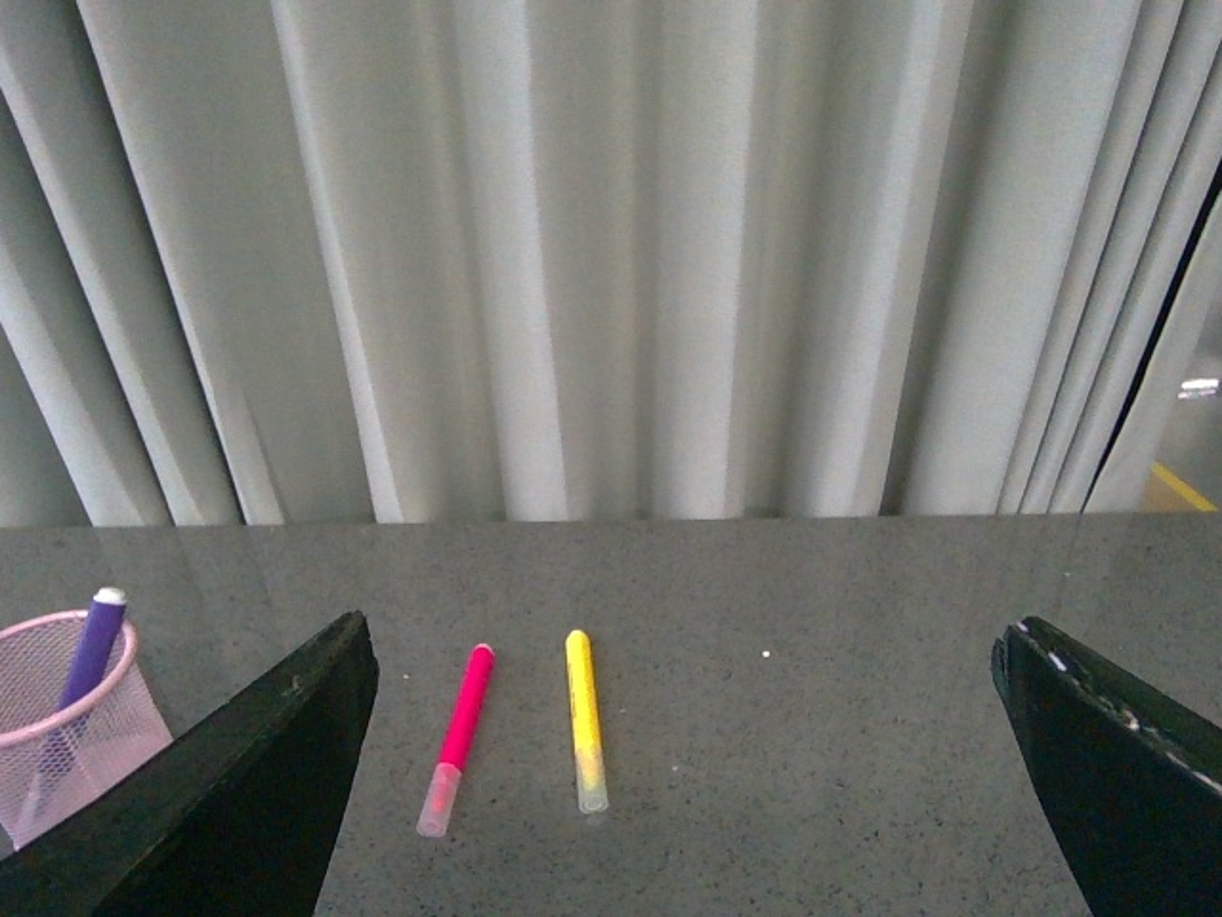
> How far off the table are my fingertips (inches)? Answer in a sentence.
I'd estimate 11.4 inches.
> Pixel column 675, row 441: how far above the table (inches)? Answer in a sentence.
Its height is 2.6 inches.
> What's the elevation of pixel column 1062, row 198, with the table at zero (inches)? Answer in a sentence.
Its height is 10.8 inches.
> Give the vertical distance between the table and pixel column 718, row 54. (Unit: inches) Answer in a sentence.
It's 14.3 inches up.
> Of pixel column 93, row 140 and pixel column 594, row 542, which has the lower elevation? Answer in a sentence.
It's pixel column 594, row 542.
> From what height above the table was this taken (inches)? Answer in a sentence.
It's 14.0 inches up.
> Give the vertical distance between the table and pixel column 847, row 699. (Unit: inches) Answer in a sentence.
Its height is 0.0 inches.
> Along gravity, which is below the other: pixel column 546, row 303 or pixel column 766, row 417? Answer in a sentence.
Pixel column 766, row 417 is lower.
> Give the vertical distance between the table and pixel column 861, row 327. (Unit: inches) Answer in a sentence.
Its height is 6.9 inches.
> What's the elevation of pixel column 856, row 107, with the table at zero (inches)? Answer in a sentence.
It's 12.9 inches up.
